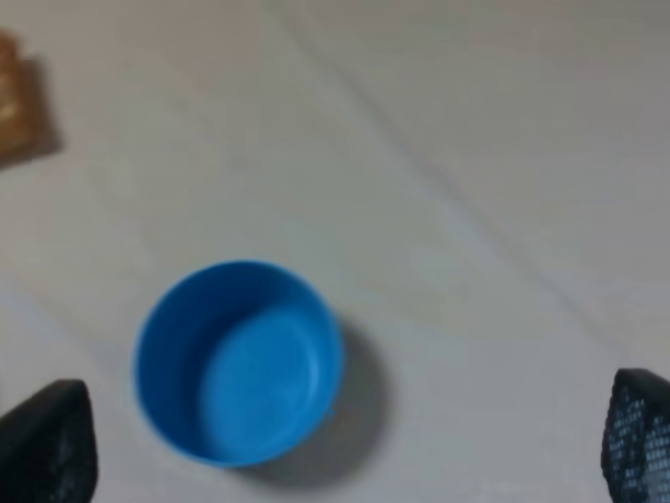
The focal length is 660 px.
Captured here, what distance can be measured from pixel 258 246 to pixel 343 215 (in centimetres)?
6.3

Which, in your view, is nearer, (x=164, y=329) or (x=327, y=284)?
(x=164, y=329)

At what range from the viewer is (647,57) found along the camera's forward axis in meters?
0.524

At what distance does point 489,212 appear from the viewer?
0.467 m

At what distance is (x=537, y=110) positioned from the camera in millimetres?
499

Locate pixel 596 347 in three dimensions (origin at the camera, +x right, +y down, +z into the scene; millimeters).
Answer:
(169, 62, 436)

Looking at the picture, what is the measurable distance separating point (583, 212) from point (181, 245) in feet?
0.913

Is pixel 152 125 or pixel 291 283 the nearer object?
pixel 291 283

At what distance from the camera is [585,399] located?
1.384ft

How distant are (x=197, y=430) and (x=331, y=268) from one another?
0.133 m

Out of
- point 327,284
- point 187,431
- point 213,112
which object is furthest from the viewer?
point 213,112

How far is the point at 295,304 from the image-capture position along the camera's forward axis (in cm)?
40.8

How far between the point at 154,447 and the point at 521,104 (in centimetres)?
35.0

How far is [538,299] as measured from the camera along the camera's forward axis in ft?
1.462

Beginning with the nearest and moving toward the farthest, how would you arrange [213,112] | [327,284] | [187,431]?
1. [187,431]
2. [327,284]
3. [213,112]

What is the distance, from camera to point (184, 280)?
1.228 ft

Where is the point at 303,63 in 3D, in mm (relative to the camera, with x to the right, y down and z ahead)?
(-24, -140, 498)

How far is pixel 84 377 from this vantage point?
40.4 cm

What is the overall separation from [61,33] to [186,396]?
0.941 feet

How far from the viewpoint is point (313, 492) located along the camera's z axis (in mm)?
390

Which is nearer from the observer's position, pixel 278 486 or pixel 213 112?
pixel 278 486

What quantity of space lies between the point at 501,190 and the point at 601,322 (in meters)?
0.111

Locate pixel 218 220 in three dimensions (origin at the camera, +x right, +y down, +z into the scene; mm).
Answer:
(-79, -21, 449)
